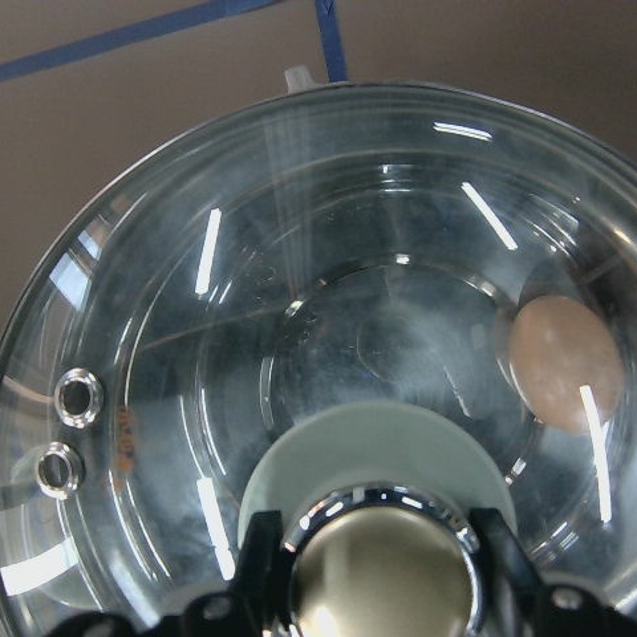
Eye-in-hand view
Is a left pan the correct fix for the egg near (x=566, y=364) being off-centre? no
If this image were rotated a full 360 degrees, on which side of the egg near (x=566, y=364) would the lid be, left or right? left
